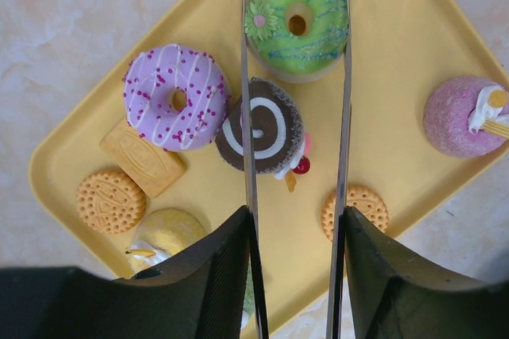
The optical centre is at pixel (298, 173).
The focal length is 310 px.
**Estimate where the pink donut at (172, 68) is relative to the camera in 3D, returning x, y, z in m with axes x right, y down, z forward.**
(-0.076, -0.063, 0.187)

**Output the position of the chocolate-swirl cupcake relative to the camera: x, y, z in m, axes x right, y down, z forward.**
(-0.013, -0.032, 0.192)

